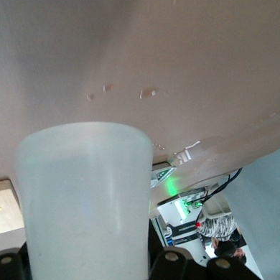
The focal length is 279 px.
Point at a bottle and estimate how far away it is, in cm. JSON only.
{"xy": [82, 199], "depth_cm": 11.2}
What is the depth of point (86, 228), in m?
0.111
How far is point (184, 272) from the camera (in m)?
0.104
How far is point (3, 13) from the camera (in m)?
0.178
